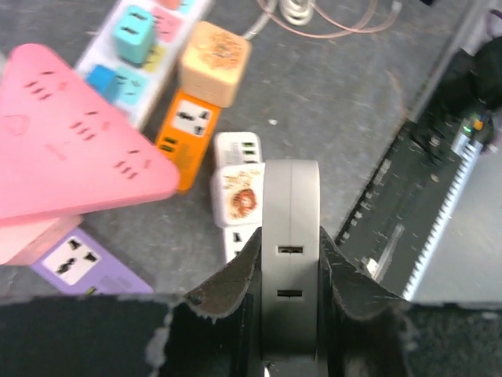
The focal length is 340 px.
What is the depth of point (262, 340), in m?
0.088
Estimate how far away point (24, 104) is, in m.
0.241
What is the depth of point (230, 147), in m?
0.380
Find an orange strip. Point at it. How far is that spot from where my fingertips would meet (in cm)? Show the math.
Where the fingertips would meet: at (291, 232), depth ≈ 14.9 cm
Orange strip: at (186, 136), depth ≈ 36.4 cm
Forward = object depth - fingertip depth = 36.4 - 14.9 = 21.5 cm
Right of the fingertips ≈ -11.6 cm
Down from the fingertips ≈ -7.6 cm
Distance = sqrt(forward^2 + right^2 + down^2) = sqrt(21.5^2 + (-11.6)^2 + (-7.6)^2) = 25.6 cm
